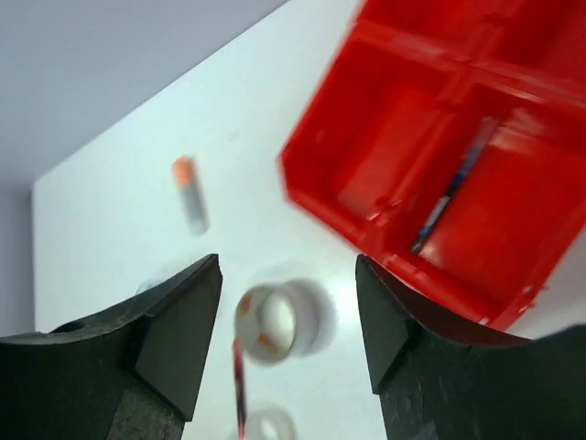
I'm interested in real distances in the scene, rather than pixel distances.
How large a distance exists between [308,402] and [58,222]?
0.630 m

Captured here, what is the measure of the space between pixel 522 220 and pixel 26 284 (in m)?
0.930

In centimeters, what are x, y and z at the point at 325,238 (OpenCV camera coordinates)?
(2.7, 2.4, 40.4)

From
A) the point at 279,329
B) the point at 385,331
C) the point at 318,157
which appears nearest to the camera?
the point at 385,331

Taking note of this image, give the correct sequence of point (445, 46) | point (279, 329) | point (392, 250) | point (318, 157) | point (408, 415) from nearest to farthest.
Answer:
1. point (408, 415)
2. point (445, 46)
3. point (392, 250)
4. point (318, 157)
5. point (279, 329)

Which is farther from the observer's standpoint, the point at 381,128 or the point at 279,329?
the point at 279,329

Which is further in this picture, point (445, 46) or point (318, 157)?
point (318, 157)

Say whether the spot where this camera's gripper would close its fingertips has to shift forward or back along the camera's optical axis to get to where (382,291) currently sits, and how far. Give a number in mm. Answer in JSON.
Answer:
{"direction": "back", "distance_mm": 47}

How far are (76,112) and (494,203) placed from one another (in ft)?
2.110

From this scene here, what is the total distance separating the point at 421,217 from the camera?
32.9cm

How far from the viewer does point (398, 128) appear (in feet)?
1.222

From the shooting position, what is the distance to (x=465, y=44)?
271mm

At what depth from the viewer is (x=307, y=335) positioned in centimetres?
37.5

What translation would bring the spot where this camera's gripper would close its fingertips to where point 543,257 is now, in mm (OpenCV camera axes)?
(168, 7, 89)

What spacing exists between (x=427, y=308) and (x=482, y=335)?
0.070 feet

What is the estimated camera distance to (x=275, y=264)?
1.426ft

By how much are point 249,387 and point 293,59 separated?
16.19 inches

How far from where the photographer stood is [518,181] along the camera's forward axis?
309 mm

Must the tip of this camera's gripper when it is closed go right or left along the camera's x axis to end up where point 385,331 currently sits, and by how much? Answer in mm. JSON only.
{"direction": "right", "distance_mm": 28}

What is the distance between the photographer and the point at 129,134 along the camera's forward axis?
2.053 feet

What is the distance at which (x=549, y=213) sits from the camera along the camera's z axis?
0.294m

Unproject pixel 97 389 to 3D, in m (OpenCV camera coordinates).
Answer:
(-0.035, 0.029, 0.061)

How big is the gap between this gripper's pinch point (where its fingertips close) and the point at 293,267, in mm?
274

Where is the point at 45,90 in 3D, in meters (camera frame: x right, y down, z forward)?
(-0.388, -0.193, 0.539)

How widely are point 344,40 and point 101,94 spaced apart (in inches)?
17.34

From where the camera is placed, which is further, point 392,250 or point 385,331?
point 392,250

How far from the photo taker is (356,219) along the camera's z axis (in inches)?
14.34
